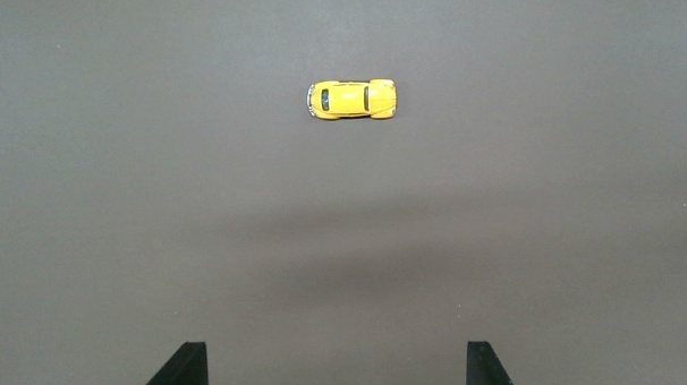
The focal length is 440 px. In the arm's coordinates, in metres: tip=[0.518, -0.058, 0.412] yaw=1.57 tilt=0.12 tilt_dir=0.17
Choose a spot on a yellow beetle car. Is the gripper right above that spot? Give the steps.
Yellow beetle car: pixel (333, 99)
Spot straight below the gripper: (351, 165)
Error right in the image ≈ -0.019 m
Error up in the image ≈ 0.086 m
Image right, in the arm's axes = (cos(yaw), sin(yaw)) = (cos(1.57), sin(1.57)) = (0.001, 1.000)
Image up, in the arm's axes = (-sin(yaw), cos(yaw)) = (-1.000, 0.001)
Move = error right · image right + error up · image up = -0.019 · (0.001, 1.000) + 0.086 · (-1.000, 0.001) = (-0.086, -0.019) m
Goal = tip + move = (0.518, -0.058) + (-0.086, -0.019) = (0.432, -0.077) m
Distance to move = √((-0.086)² + (-0.019)²) = 0.088 m
Lined up (within 0.02 m)? 0.088 ≥ 0.02, so no
